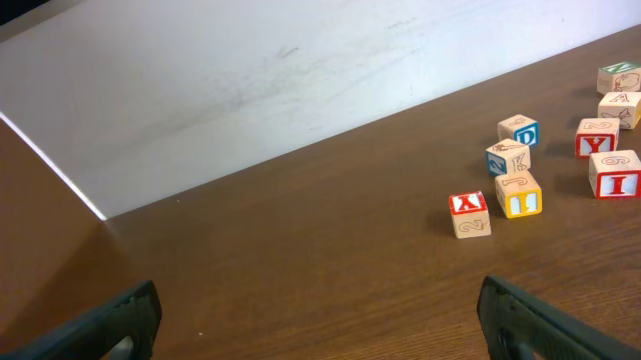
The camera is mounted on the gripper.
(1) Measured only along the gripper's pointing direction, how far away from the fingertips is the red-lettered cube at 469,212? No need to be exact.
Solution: 0.18 meters
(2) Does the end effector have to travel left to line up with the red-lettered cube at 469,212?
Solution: no
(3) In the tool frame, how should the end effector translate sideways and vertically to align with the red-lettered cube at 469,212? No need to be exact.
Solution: right: 0.13 meters and down: 0.08 meters
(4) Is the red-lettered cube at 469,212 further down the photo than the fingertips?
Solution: no
